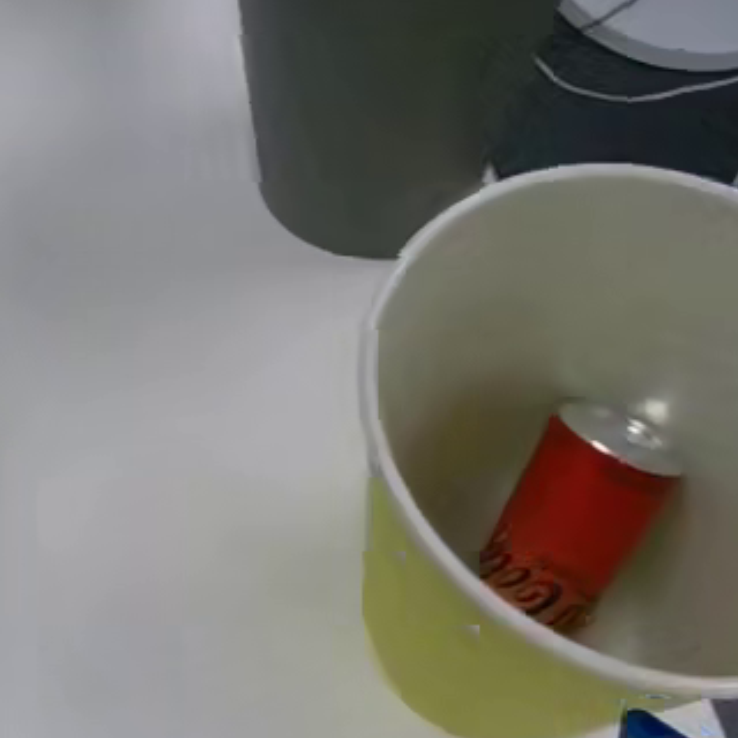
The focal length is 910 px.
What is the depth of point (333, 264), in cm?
63.2
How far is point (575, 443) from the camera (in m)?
0.425
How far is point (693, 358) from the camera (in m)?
0.404
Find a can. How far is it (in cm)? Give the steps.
Location: (589, 490)
Edge pixels: (521, 474), (633, 547)
Size in the image = √((633 − 521)² + (547 − 474)²) = 134 px
Physical size ≈ 6.4 cm
Distance = focal length × physical size / size in the image = 910 × 6.4 / 134 = 43.5 cm
